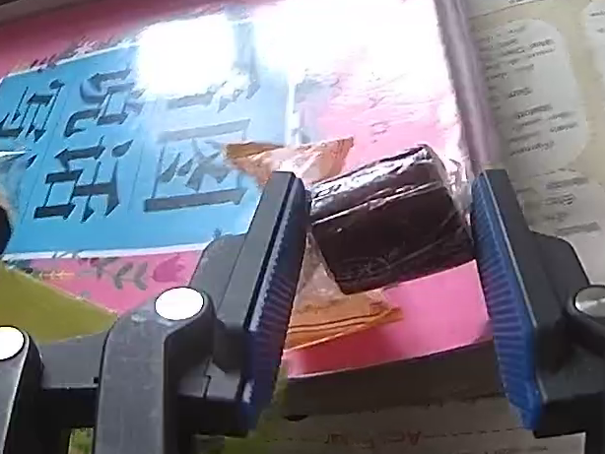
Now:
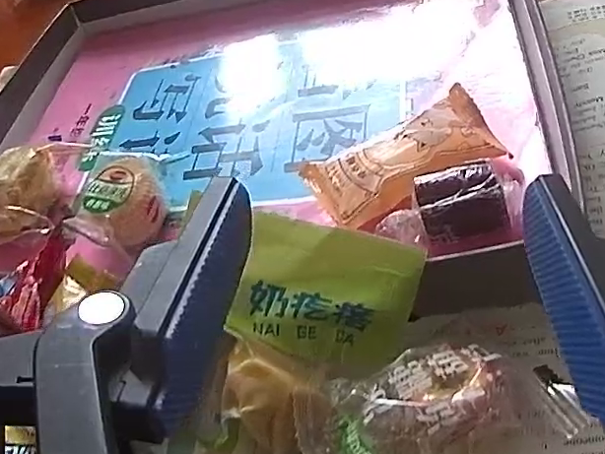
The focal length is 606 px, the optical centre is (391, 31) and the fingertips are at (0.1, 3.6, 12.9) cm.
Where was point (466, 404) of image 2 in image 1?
out of view
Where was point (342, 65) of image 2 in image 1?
[222, 67]
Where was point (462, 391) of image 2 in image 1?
out of view
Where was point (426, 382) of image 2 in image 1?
out of view
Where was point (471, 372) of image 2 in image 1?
out of view
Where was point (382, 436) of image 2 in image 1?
out of view
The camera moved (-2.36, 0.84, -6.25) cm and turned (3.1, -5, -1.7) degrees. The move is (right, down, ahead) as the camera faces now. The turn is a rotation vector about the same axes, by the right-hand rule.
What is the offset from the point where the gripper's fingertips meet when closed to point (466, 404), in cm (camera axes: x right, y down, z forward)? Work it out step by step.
Match in image 1: out of view, so can't triangulate
Depth by eye ~ 13.6 cm
Right of the camera ~ 2.0 cm
Down from the camera ~ 9.8 cm
Offset = (right, down, depth) - fingertips = (2.0, 9.8, 13.6) - (0.1, 3.6, 12.9) = (1.9, 6.2, 0.7) cm
Would the fingertips close on that exact spot? no
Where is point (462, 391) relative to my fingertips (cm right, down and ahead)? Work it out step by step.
Match in image 1: out of view, so can't triangulate
Depth by eye ~ 13.8 cm
Right of the camera ~ 1.9 cm
Down from the camera ~ 9.4 cm
Offset = (right, down, depth) - fingertips = (1.9, 9.4, 13.8) - (0.1, 3.6, 12.9) = (1.8, 5.8, 0.9) cm
Would the fingertips close on that exact spot? no
